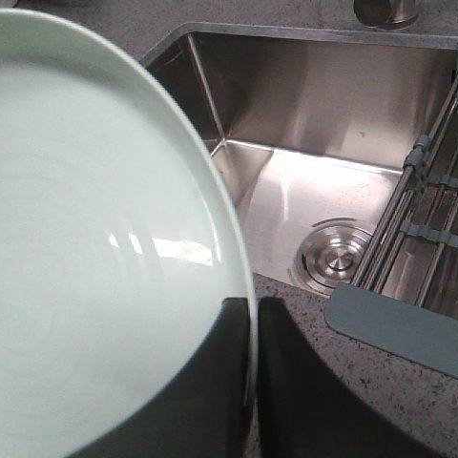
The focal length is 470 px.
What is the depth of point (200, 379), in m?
0.078
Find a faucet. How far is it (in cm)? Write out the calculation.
Location: (394, 14)
Opposite edges: (355, 14), (417, 14)
Size in the image = 417 - 355 = 62 px
True size: about 6.7 cm
Distance = focal length * true size / size in the image = 470 * 6.7 / 62 = 50.8 cm
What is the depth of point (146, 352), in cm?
14.8
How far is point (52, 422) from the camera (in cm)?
15.0
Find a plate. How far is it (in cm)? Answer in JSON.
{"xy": [97, 252], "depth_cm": 15.8}
